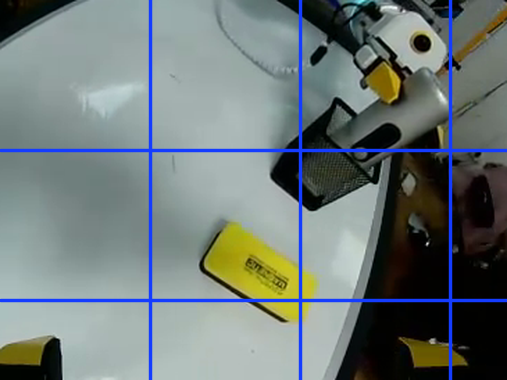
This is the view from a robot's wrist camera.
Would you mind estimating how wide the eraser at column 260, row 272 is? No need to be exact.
about 6cm

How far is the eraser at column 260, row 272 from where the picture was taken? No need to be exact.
about 26cm

